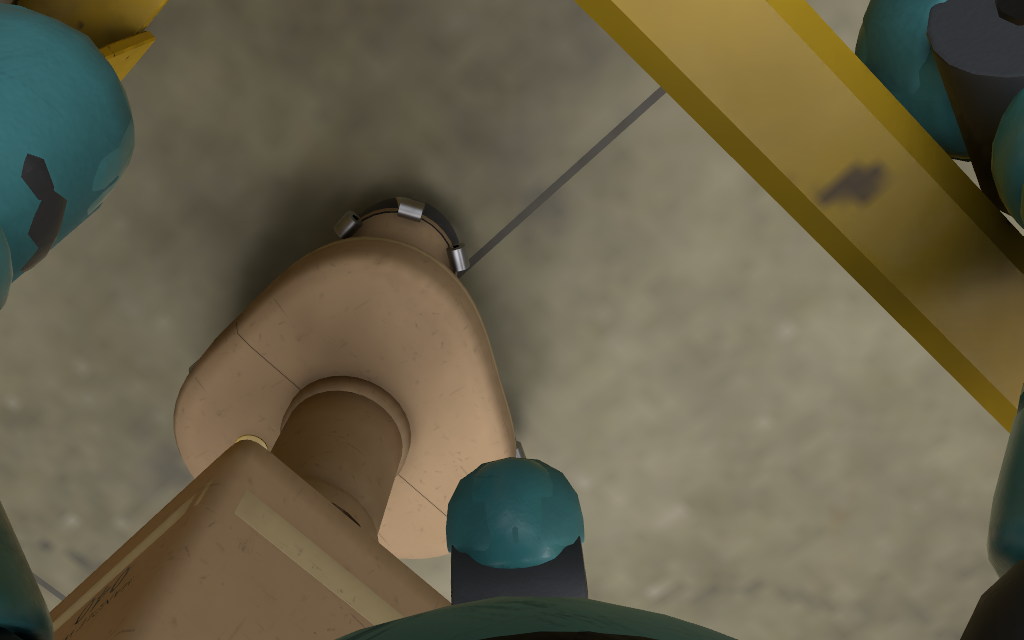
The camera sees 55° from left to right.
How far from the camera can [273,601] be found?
0.756 metres

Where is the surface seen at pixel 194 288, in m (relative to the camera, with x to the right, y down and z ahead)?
(-0.503, -0.050, 1.547)

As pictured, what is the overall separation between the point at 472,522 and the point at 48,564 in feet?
6.252

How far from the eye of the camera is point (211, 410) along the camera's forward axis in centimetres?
133.4

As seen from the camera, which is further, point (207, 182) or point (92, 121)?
point (207, 182)

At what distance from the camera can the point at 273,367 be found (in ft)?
4.260

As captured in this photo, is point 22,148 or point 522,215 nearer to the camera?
point 22,148

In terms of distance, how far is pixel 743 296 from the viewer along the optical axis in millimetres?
1491

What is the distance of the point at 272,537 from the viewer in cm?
80.1

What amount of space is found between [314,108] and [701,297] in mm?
643

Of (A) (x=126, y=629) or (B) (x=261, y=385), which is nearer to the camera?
(A) (x=126, y=629)

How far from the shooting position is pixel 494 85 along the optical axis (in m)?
1.380

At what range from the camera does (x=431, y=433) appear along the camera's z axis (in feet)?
4.350

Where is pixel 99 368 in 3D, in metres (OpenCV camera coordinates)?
(-0.685, 0.081, 1.621)

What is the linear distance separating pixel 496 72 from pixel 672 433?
64.7cm

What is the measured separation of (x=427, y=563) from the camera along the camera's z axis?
1748mm

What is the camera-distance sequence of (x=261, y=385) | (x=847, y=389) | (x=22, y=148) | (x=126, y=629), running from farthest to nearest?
(x=847, y=389) > (x=261, y=385) > (x=126, y=629) > (x=22, y=148)

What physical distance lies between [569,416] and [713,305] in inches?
11.75

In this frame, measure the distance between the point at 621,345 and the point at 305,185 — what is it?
54.5 cm

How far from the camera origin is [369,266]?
4.042 feet

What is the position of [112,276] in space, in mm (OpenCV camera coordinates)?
(-633, -69, 1547)

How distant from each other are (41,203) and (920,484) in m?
1.705

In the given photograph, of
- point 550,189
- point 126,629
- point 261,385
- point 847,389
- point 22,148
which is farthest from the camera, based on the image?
point 847,389
